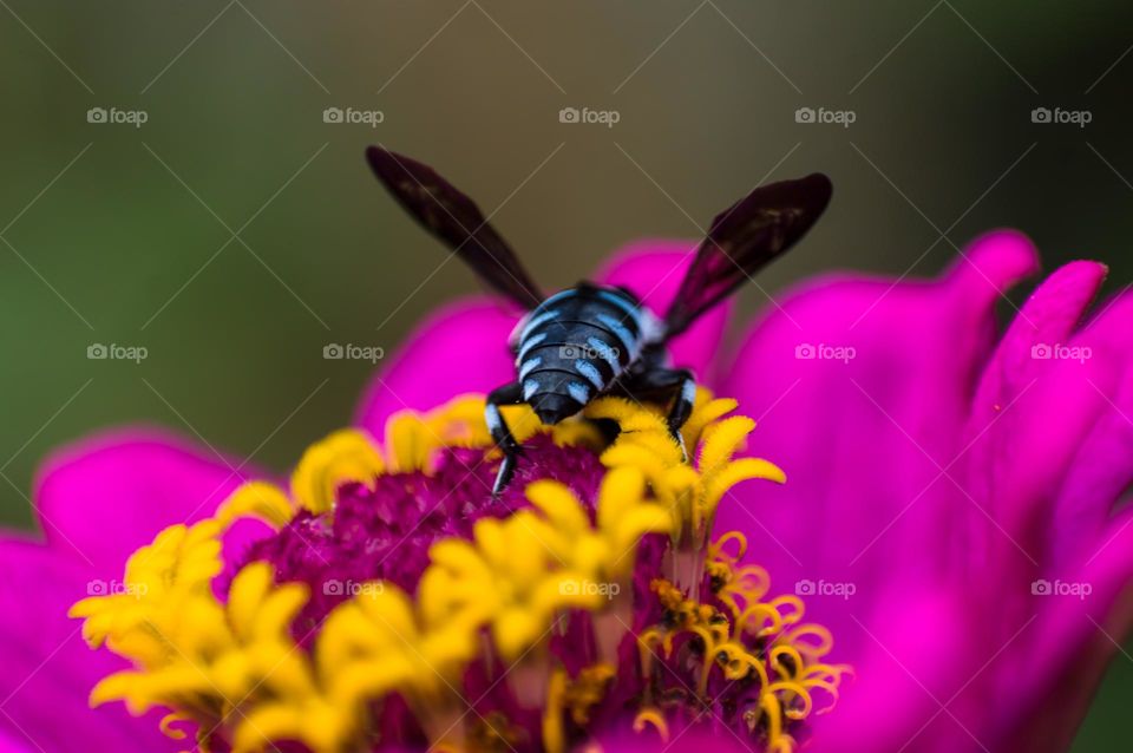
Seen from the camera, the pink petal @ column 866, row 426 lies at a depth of 79 mm.
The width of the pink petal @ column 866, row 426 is 9 mm.
